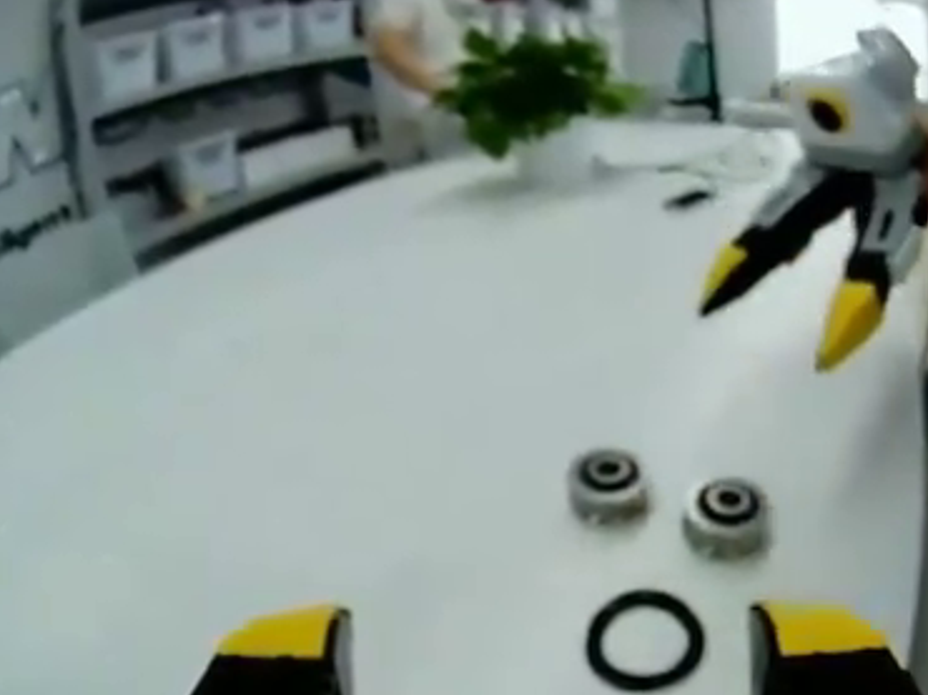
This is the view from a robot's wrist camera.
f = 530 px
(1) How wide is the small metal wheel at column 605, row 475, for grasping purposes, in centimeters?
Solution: 3.6 cm
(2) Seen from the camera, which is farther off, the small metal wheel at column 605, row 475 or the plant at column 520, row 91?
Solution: the plant
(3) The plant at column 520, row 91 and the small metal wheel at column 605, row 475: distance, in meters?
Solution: 0.745 m
